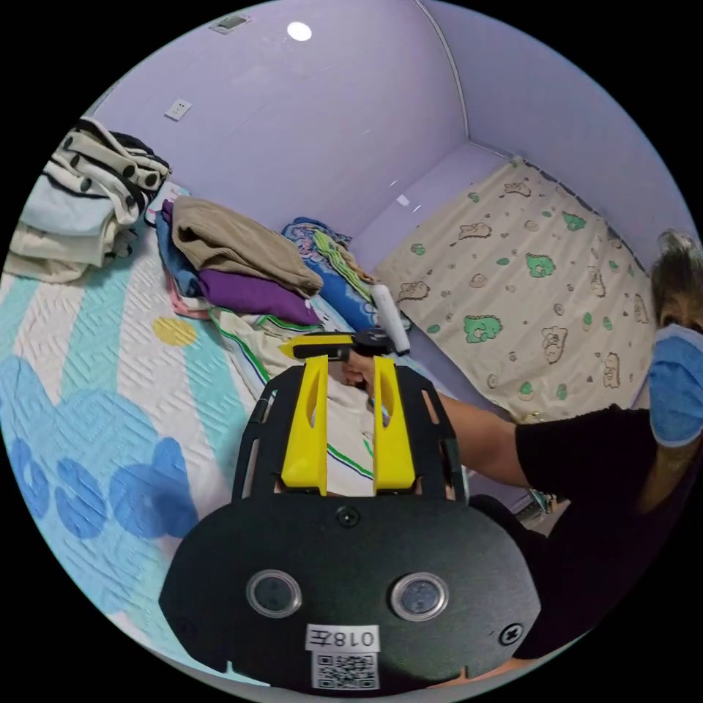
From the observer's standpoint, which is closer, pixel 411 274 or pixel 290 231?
pixel 290 231

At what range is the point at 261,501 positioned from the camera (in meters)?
0.048

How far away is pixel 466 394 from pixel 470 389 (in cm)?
3.9

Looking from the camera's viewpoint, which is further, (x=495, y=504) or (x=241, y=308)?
(x=495, y=504)

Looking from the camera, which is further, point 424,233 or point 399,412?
point 424,233

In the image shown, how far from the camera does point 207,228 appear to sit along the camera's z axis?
0.189 metres

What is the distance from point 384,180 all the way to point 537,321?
4.795 feet

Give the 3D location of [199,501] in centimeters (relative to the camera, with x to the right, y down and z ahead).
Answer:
(-12.0, 11.2, 10.8)

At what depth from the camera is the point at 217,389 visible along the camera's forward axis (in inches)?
7.92

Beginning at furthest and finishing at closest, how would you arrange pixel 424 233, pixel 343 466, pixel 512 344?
pixel 424 233 → pixel 512 344 → pixel 343 466

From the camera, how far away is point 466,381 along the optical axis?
3.717 feet

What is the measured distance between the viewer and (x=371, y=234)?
1.486 metres

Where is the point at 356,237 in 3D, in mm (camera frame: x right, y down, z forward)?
(23, -989, 1543)

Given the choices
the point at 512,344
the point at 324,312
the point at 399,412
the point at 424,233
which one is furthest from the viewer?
the point at 424,233

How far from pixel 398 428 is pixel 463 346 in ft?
3.891

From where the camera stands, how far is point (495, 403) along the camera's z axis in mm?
1004

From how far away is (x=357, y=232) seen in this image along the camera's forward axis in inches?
59.58

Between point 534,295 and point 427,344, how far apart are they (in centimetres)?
75.9

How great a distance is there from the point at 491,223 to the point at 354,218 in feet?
3.307

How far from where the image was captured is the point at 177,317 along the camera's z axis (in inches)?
8.38

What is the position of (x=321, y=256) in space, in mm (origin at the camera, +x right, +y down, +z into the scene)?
(-179, -556, 1055)

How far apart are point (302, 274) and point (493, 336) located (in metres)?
1.103

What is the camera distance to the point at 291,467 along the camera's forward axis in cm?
6.4
